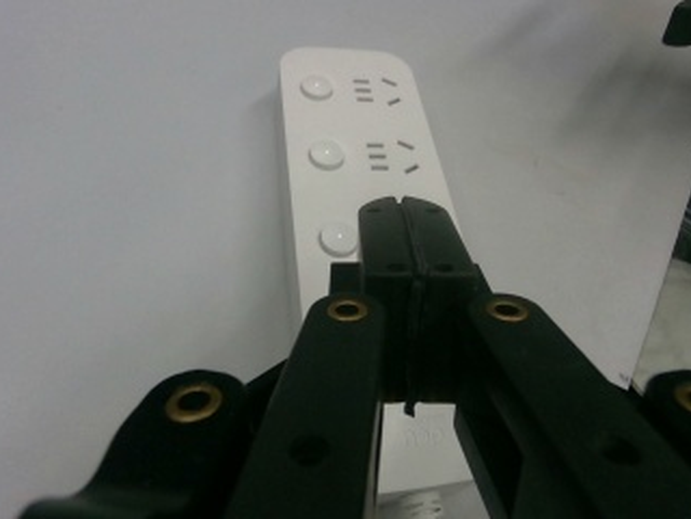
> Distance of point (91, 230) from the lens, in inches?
7.9
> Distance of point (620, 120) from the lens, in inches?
11.6
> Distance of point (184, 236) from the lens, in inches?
8.0
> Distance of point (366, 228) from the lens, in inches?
3.9
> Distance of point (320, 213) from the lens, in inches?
7.2
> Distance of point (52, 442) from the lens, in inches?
6.1
